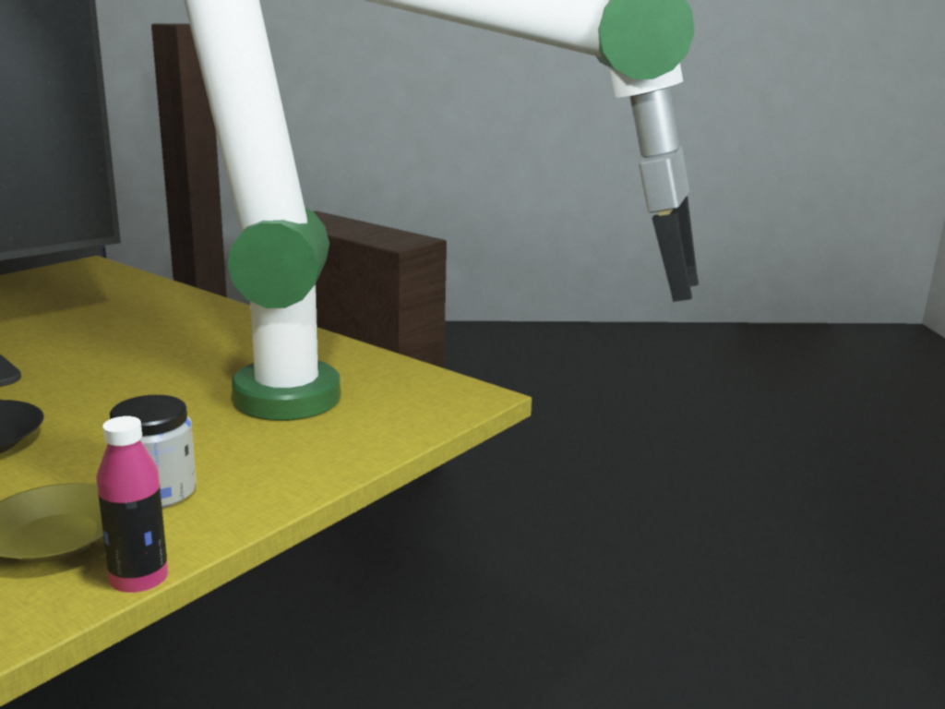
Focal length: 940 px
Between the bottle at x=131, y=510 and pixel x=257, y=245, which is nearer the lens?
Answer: The bottle at x=131, y=510.
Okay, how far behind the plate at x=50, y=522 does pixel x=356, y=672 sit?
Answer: 0.97 m.
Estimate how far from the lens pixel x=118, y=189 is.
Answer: 3.68 m.
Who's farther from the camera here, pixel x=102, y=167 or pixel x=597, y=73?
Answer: Pixel x=597, y=73.
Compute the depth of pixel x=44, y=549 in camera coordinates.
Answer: 0.89 m.
